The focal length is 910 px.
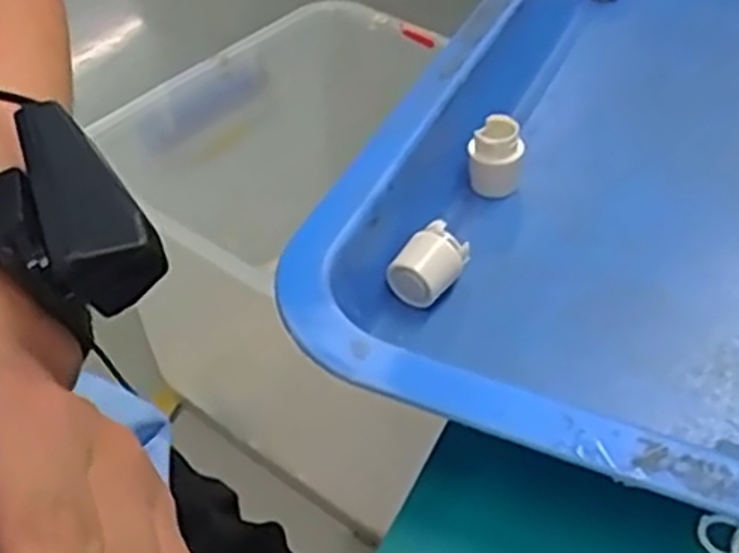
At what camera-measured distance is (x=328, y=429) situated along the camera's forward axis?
3.349 feet

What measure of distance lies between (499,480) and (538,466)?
0.01 m

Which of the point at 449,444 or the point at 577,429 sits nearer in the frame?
the point at 577,429

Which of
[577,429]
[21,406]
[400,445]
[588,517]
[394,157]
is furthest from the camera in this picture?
[400,445]

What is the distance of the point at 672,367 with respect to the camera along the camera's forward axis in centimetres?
29.6

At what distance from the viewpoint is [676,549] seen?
0.26 metres

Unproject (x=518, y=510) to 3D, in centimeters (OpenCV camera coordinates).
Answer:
(4.4, 6.9, 26.8)

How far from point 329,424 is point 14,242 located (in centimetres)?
77.2

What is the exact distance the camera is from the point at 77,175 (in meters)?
0.28

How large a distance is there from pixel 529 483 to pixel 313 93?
1.03 metres

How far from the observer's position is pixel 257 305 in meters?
1.05

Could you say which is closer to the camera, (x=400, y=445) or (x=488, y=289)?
(x=488, y=289)

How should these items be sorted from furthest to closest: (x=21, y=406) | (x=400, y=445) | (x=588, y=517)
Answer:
(x=400, y=445) → (x=588, y=517) → (x=21, y=406)

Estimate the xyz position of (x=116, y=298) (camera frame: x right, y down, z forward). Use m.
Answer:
(-0.078, 0.007, 0.282)

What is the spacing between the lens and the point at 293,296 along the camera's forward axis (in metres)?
0.28

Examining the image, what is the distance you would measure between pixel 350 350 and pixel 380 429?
74.0cm

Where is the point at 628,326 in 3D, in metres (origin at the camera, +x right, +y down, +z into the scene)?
(0.089, 0.018, 0.315)

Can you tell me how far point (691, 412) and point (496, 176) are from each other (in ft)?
0.41

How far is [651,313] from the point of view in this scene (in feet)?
1.05

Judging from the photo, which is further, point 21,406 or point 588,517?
point 588,517

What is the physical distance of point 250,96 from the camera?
1154 mm

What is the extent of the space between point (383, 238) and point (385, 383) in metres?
0.08

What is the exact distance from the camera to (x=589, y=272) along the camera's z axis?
1.132ft
